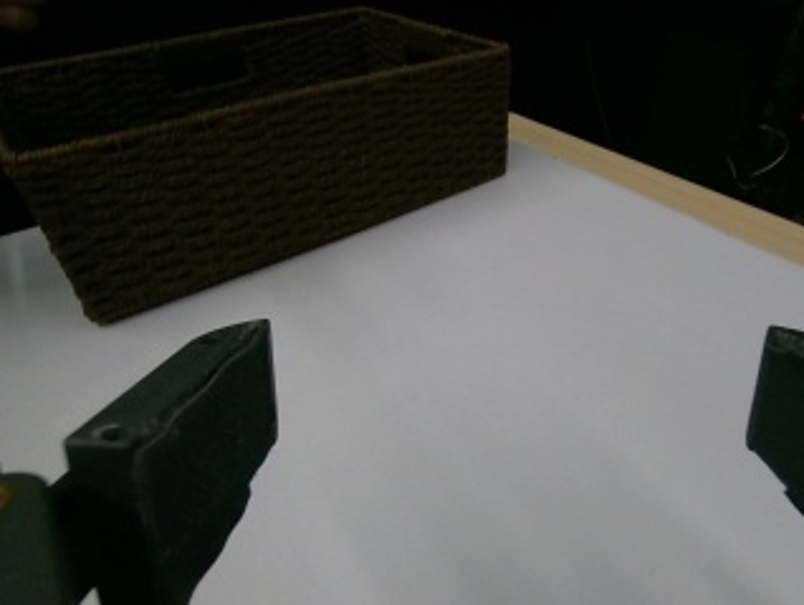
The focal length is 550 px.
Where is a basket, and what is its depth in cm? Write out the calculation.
Position in the image: (251, 165)
Edge pixels: (27, 200), (505, 118)
Apparent span = √((505 − 27)² + (200 − 118)²) = 485 px
Real span ≈ 36.9 cm
Distance from the camera = focal length × real span ÷ apparent span = 550 × 36.9 ÷ 485 = 41.8 cm
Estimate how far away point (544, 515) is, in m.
0.262
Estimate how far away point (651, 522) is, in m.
0.256
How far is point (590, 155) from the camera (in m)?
0.618
